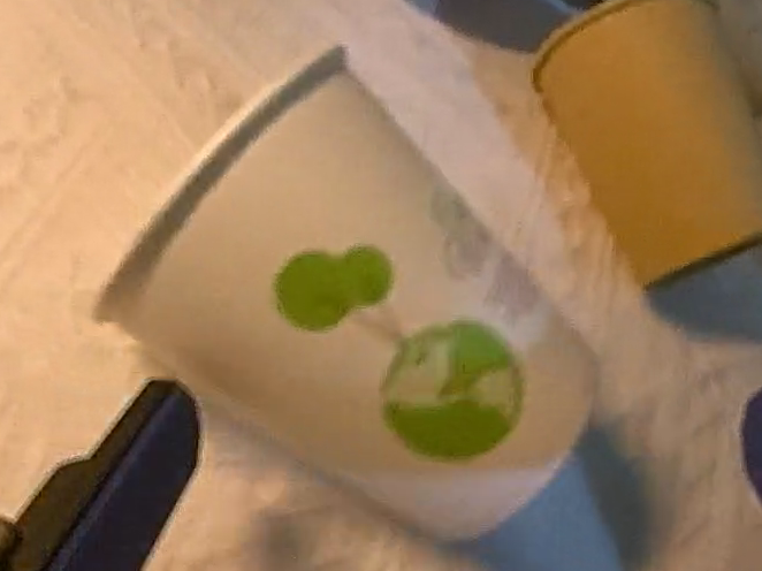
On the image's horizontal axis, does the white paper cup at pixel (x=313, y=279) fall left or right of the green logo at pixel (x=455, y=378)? Left
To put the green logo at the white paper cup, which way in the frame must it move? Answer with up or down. Up
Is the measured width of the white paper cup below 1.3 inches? No
